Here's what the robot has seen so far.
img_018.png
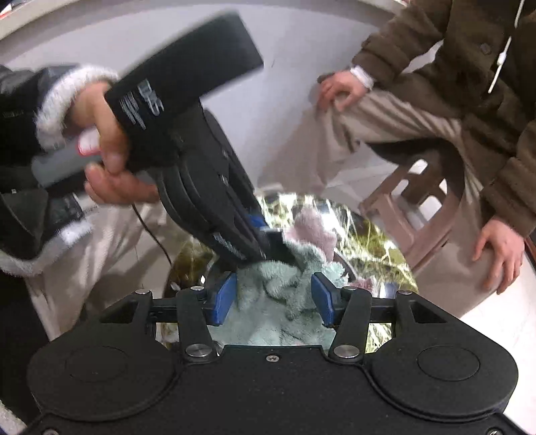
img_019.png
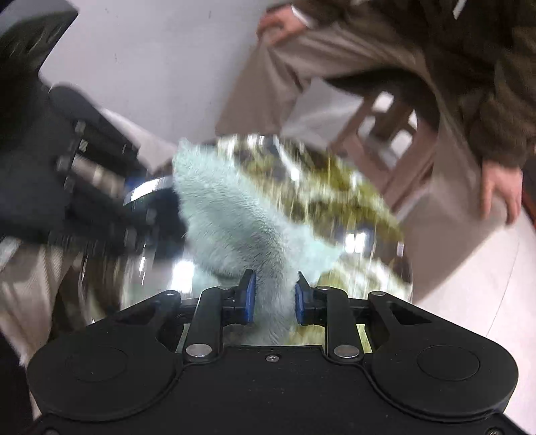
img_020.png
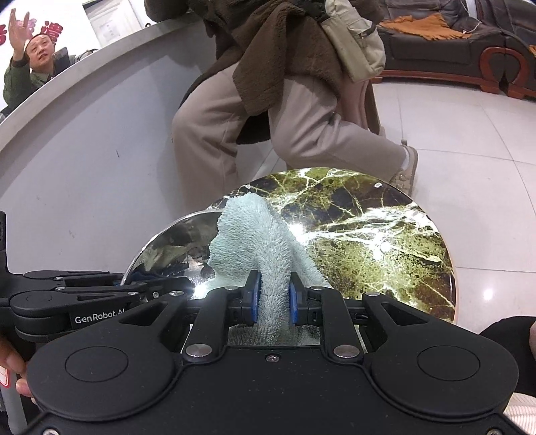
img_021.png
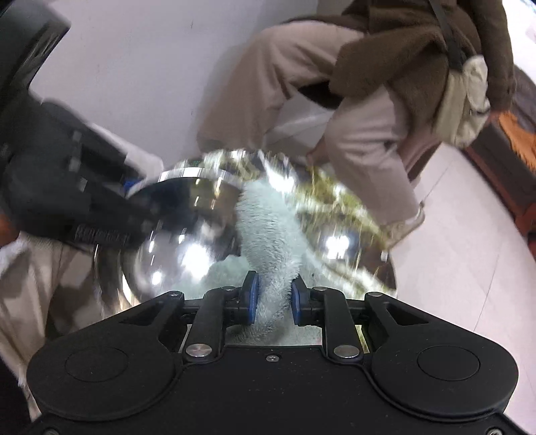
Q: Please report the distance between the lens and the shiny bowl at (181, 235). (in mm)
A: I'd say 184mm.
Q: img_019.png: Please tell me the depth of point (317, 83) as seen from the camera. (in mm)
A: Maybe 860mm.
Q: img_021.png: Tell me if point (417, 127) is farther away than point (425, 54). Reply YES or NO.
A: YES
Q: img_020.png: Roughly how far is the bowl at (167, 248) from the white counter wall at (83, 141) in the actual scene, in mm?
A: approx 538mm
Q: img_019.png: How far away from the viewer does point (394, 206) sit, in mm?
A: Looks like 822mm.
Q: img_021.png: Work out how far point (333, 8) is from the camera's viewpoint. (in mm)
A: Approximately 620mm.
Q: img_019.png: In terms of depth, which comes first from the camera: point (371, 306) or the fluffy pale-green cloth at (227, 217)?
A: Point (371, 306) is closer.
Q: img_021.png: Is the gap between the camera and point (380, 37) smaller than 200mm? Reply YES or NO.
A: NO
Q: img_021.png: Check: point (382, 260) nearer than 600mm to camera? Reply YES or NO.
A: YES
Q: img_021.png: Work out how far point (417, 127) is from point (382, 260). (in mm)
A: Approximately 423mm.
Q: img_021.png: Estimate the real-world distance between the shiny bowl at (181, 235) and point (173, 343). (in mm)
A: 123mm
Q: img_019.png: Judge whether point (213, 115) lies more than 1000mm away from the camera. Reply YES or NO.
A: NO
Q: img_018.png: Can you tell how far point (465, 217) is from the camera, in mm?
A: It's roughly 439mm from the lens.
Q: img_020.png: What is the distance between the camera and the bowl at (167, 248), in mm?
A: 209mm from the camera.
